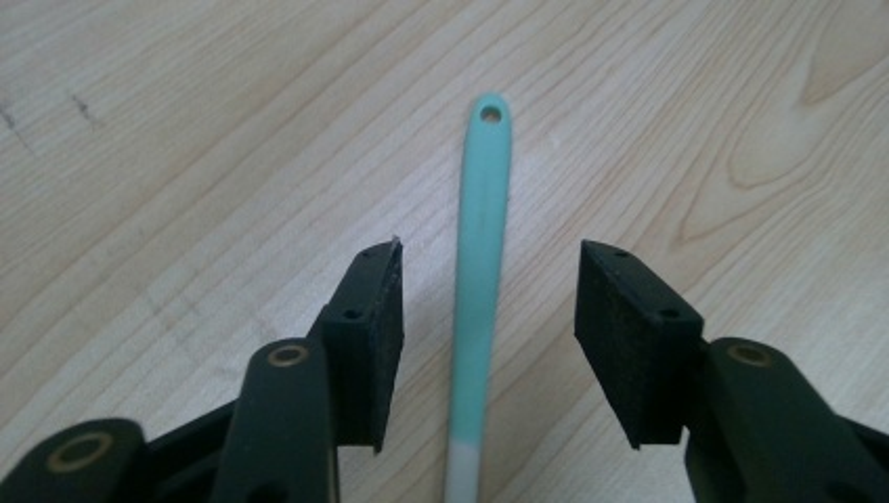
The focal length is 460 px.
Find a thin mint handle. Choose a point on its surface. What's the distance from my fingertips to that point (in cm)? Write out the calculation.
Where the fingertips would meet: pixel (484, 281), depth ≈ 11.4 cm
Thin mint handle: pixel (485, 147), depth ≈ 14.8 cm
Forward = object depth - fingertip depth = 14.8 - 11.4 = 3.4 cm
Right of the fingertips ≈ 0.3 cm
Down from the fingertips ≈ -4.1 cm
Distance = √(forward² + right² + down²) = √(3.4² + 0.3² + (-4.1)²) = 5.3 cm
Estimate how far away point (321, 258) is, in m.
0.145
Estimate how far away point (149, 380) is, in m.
0.137
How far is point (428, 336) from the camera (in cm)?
14.1
